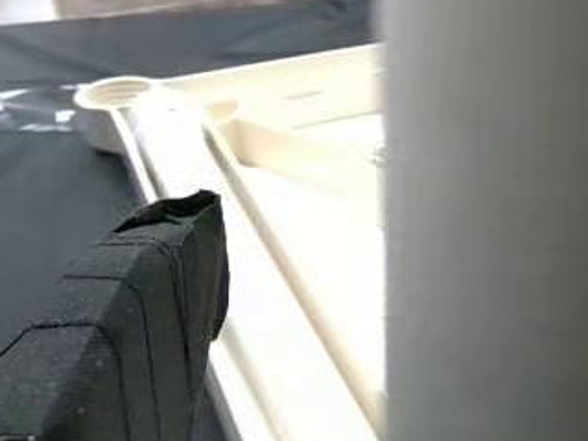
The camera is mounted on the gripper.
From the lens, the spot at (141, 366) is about 8.0 cm away.
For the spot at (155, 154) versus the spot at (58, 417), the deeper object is the spot at (155, 154).
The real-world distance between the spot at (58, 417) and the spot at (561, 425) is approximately 4.2 cm.
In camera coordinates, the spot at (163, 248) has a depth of 8.9 cm.
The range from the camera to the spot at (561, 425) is 6.4 cm.
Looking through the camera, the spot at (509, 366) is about 6.4 cm away.
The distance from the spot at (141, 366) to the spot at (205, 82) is 47.7 cm.
